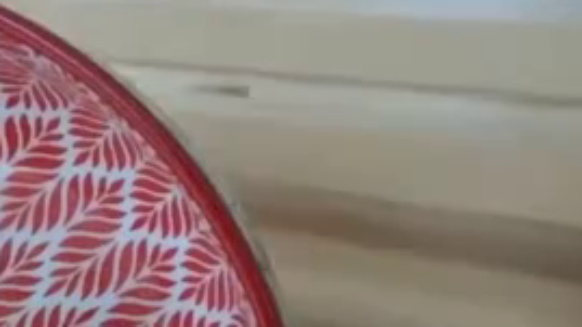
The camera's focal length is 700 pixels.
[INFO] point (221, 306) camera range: 101 mm
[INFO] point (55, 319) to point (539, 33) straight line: 121 mm
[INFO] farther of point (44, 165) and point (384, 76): point (384, 76)
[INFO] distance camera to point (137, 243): 103 mm
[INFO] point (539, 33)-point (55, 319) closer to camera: point (55, 319)
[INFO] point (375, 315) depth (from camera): 178 mm
